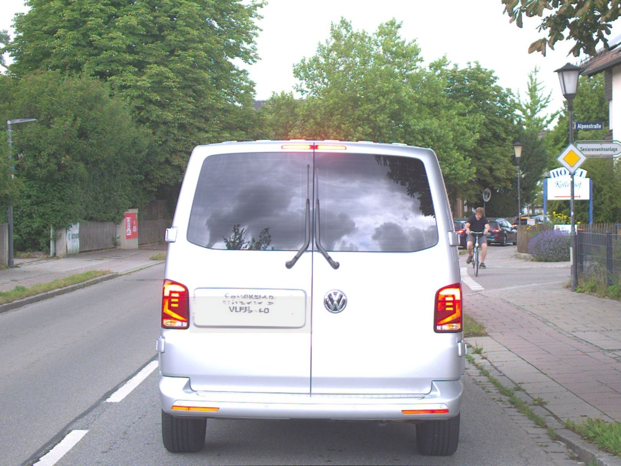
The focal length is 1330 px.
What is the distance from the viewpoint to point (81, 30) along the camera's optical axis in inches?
2116

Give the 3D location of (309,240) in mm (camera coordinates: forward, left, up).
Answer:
(7622, 4, -45)

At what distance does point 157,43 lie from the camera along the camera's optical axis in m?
55.9

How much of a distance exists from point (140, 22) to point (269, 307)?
1824 inches

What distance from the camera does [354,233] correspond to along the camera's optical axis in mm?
7563

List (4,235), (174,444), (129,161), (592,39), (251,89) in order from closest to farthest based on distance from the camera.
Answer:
1. (174,444)
2. (592,39)
3. (4,235)
4. (129,161)
5. (251,89)

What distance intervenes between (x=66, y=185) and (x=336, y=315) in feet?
115

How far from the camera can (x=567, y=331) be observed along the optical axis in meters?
17.0

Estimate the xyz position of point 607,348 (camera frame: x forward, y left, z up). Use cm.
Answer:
(1479, -331, -128)

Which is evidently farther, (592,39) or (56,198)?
(56,198)

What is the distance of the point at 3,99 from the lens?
1627 inches

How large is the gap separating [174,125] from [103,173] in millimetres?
9439

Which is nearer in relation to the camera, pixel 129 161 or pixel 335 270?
pixel 335 270

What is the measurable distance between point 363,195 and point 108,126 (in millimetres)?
34628

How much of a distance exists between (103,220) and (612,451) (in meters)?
39.7

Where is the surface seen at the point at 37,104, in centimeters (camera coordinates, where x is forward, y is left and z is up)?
(4183, 856, 402)

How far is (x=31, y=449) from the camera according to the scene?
8.73 meters

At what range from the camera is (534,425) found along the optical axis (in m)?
9.84

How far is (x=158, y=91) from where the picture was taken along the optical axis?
5210cm

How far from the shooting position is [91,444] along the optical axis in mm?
8925

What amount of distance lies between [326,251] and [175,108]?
46581 millimetres

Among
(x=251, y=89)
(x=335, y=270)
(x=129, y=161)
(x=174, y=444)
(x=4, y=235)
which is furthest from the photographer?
(x=251, y=89)

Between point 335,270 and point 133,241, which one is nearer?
point 335,270
